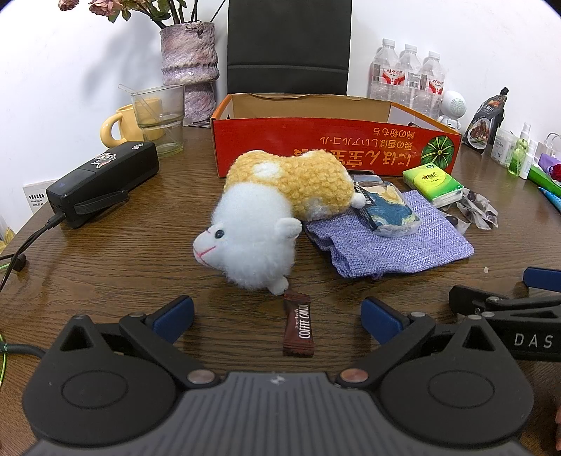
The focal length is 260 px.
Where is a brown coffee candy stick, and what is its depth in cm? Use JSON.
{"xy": [298, 326], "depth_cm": 14.0}
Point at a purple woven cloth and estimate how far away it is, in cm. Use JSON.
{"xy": [403, 245], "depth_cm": 18.6}
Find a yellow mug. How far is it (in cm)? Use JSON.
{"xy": [119, 126], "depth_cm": 39.9}
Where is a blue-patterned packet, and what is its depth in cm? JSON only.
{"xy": [387, 207], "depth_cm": 20.6}
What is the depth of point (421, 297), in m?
0.159
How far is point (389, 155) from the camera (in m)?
0.280
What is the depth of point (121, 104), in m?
0.567
